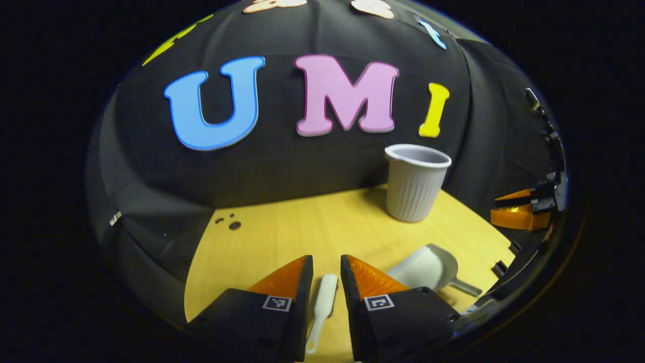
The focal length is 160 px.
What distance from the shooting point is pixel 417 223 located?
49.3cm

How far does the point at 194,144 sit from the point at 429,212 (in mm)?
901

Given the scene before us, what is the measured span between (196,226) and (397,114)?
999 millimetres

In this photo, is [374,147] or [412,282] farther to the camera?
[374,147]

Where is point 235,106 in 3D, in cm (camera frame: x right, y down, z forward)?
(-25.6, -26.1, 36.7)

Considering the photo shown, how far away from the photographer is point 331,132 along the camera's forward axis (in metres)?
0.496

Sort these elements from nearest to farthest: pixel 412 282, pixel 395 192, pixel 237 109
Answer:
pixel 412 282 < pixel 237 109 < pixel 395 192

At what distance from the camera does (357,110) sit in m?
0.455

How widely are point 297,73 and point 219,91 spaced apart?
238 mm

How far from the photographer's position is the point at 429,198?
17.68 inches

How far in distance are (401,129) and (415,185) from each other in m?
0.255

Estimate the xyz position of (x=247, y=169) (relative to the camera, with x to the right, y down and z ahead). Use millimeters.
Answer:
(-263, -60, 516)

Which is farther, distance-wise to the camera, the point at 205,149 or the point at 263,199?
the point at 263,199

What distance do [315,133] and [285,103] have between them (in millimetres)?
146

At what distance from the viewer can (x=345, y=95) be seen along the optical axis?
0.421 m

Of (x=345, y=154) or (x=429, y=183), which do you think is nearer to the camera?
(x=429, y=183)

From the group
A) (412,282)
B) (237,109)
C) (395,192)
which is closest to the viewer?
(412,282)

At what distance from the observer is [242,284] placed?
1.042ft

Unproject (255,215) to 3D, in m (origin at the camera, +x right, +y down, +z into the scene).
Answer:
(-0.276, 0.142, 0.613)

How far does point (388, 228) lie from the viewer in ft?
1.627

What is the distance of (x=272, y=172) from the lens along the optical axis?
545 millimetres

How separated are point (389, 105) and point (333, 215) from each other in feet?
1.622

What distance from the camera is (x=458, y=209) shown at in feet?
1.647
